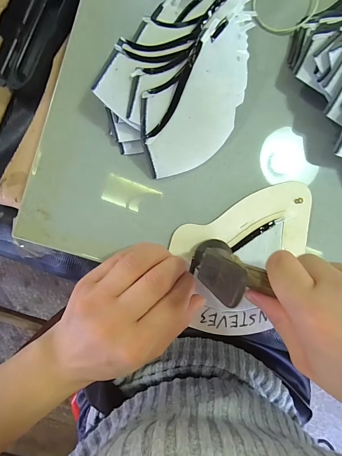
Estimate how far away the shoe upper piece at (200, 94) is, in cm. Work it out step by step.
Endpoints: (242, 20), (157, 178)
Physical size ≈ 14.0 cm
Size in pixels = √((242 − 157)² + (178 − 20)²) = 179 px
Focal length ≈ 260 px
Distance = focal length × physical size ÷ size in pixels = 260 × 14.0 ÷ 179 = 20.3 cm
